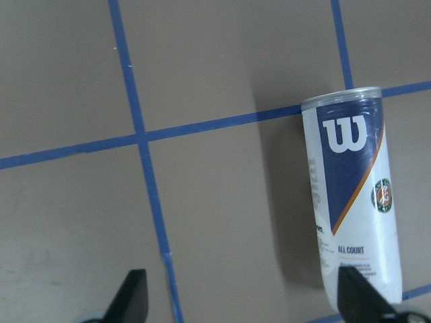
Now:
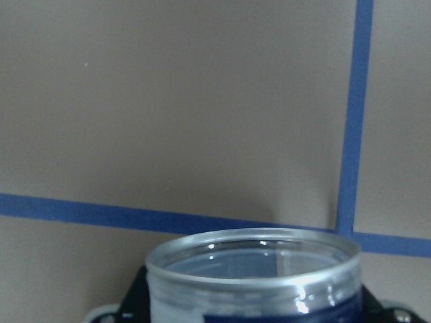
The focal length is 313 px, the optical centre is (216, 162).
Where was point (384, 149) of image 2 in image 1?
[358, 53]
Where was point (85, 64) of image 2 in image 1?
[220, 56]
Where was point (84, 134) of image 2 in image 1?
[230, 87]
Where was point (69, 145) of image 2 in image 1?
[226, 93]
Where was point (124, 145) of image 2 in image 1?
[248, 86]
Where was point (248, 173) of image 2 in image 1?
[302, 82]
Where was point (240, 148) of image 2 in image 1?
[296, 72]
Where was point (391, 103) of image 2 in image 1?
[355, 31]
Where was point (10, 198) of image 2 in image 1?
[210, 122]
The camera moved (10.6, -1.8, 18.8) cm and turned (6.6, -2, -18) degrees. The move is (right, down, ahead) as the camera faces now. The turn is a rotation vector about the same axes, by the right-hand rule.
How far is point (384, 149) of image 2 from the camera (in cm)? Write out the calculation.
Match in image 1: (358, 53)
Lens distortion: small
Without the rotation = (358, 53) rotated by (-6.6, 2, 18) degrees = (389, 140)
Parallax in y = 140 - 149 = -9 px, too small to triangulate
Depth by eye ≈ 16.6 cm
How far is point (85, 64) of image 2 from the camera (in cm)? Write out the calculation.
Match in image 1: (220, 56)
Lens distortion: small
Without the rotation = (220, 56) rotated by (-6.6, 2, 18) degrees = (257, 102)
Parallax in x = 257 - 85 = 172 px
Pixels from centre = 257 - 216 = 41 px
Depth = (focal length * move right - pixels from centre * move ahead) / parallax = (313 * 10.6 - 41 * 18.8) / 172 = (3317.8 - 770.8) / 172 = 2547 / 172 = 14.8 cm
